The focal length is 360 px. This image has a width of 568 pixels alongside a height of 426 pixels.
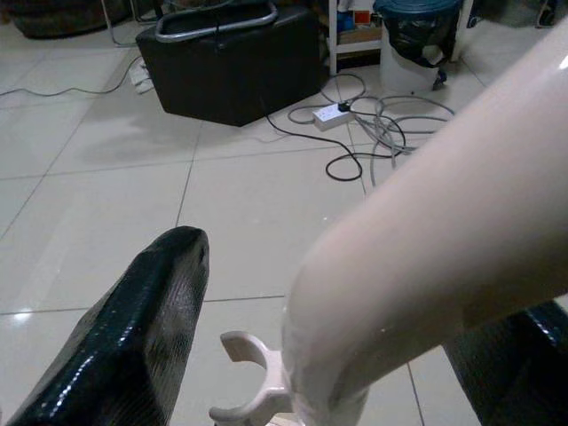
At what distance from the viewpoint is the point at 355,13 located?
142.5 centimetres

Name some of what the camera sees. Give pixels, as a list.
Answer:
- pale handle (426,240)

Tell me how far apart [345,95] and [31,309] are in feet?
3.910

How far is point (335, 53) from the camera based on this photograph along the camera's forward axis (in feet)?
4.656

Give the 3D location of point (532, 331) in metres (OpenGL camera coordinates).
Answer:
(0.044, -0.021, -0.064)

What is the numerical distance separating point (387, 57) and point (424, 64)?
0.415 feet

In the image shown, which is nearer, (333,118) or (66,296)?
(66,296)

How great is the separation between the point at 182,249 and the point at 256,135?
3.982 feet

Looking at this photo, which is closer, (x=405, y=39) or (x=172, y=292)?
(x=172, y=292)

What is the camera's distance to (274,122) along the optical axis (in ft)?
4.278

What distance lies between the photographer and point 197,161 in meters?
1.199

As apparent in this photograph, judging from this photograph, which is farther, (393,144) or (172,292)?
(393,144)

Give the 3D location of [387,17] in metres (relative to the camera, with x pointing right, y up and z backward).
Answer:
(0.332, 0.621, -1.156)

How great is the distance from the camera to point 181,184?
1.132 m

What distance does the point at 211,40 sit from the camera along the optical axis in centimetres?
111.3

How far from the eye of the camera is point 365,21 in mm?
1410

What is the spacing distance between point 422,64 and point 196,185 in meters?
0.843

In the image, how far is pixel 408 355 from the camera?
70mm
